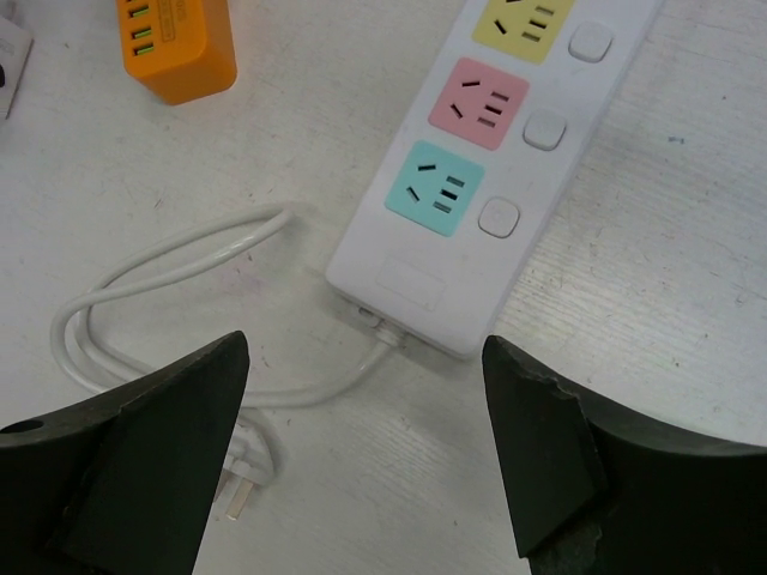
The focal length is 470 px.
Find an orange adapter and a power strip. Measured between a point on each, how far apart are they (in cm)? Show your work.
Orange adapter: at (176, 41), depth ≈ 23.9 cm
Power strip: at (457, 209), depth ≈ 20.3 cm
Offset across the image ≈ 16.7 cm
Depth offset = 23.9 − 20.3 = 3.6 cm
Total distance = √(offset across the image² + depth offset²) = √(16.7² + 3.6²) = 17.1 cm
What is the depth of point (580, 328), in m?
0.217
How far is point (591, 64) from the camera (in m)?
0.195
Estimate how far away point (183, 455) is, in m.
0.104
